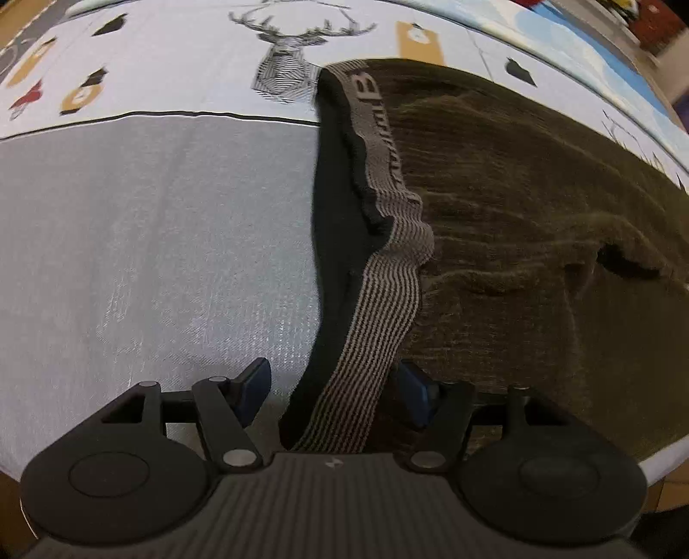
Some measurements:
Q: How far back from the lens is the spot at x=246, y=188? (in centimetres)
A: 22.2 centimetres
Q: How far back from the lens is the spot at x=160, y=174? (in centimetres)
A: 21.5 centimetres
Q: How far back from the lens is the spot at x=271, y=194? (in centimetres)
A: 22.4 centimetres
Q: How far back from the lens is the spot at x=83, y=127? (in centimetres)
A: 21.7 centimetres
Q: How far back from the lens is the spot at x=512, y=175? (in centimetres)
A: 24.6 centimetres
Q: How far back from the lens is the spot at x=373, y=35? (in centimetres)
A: 30.6 centimetres
